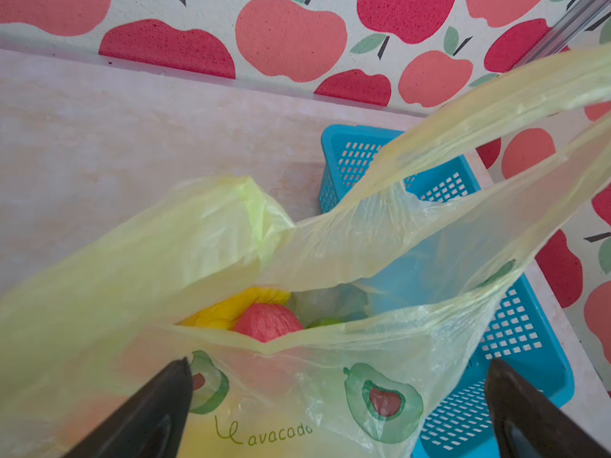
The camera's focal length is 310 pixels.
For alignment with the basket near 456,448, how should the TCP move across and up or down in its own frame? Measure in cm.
You'd move 10.7 cm right and 22.0 cm down.
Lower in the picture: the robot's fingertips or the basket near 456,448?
The basket near 456,448 is lower in the picture.
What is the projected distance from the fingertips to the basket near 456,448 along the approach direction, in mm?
Approximately 89 mm.
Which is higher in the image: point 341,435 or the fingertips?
The fingertips are higher in the image.
